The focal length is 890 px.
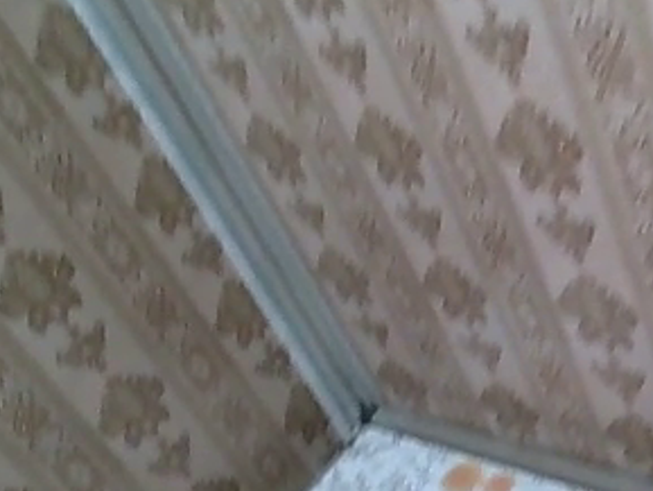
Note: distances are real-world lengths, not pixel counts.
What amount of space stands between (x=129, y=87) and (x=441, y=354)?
0.35 metres

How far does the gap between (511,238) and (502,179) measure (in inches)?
1.99

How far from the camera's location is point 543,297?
642mm

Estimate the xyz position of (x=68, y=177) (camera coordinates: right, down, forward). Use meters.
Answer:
(-0.203, -0.052, 0.773)

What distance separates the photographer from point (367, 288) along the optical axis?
2.687 feet

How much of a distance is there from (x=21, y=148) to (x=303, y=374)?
34.3 cm

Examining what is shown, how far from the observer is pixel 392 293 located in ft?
2.61

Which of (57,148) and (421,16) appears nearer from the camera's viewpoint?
(421,16)

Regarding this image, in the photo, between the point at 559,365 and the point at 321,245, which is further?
the point at 321,245

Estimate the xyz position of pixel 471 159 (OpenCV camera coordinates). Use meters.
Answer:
(0.100, -0.059, 0.610)

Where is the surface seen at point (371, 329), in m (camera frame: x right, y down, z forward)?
(0.044, 0.081, 0.860)

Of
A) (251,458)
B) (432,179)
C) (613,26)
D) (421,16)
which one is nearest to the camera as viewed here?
(613,26)

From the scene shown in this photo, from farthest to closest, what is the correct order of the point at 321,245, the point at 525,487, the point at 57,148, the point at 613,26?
the point at 321,245 > the point at 57,148 > the point at 525,487 > the point at 613,26

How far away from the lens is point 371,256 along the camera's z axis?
778mm

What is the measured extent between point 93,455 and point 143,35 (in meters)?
0.36

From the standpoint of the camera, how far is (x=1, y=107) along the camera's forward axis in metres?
0.74

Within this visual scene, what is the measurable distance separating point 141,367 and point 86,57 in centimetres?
26.2

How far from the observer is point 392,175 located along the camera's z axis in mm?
686

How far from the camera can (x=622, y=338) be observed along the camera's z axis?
1.990 ft

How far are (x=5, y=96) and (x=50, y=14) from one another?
2.91 inches

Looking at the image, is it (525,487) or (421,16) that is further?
(525,487)

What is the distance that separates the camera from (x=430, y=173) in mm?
650

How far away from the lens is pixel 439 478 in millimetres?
777
